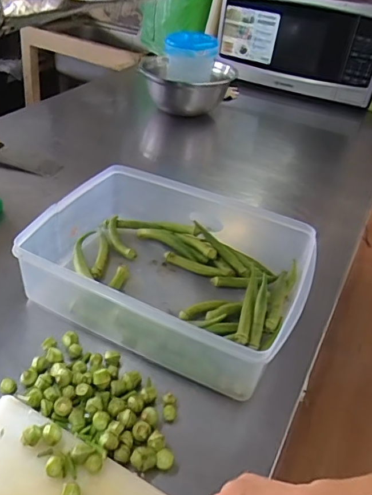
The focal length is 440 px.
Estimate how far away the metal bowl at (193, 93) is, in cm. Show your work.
Edge pixels: (138, 70), (236, 75)
Physical span ~ 28.6 cm
Apparent span = sqrt((236 - 138)**2 + (75 - 70)**2) = 98 px
Depth = focal length * physical span / apparent span = 440 * 28.6 / 98 = 128.4 cm
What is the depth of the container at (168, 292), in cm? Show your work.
Edge pixels: (46, 209), (297, 324)
Physical span ~ 40.7 cm
Apparent span = sqrt((297 - 46)**2 + (324 - 209)**2) = 276 px
Depth = focal length * physical span / apparent span = 440 * 40.7 / 276 = 64.9 cm
